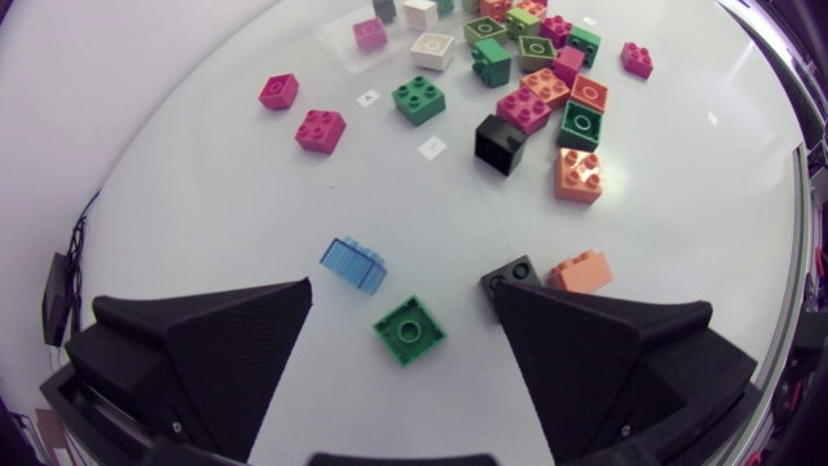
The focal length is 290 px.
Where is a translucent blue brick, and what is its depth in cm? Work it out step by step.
Location: (355, 263)
Endpoints: (345, 279), (365, 249)
Apparent size = √((365 - 345)² + (279 - 249)²) = 36 px
True size ≈ 2.2 cm
Depth = focal length · true size / apparent size = 290 · 2.2 / 36 = 17.7 cm
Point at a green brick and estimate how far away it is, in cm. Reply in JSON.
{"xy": [409, 332], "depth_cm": 16.3}
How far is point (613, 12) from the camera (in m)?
0.255
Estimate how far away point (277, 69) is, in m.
0.312
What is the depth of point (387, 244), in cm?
20.3
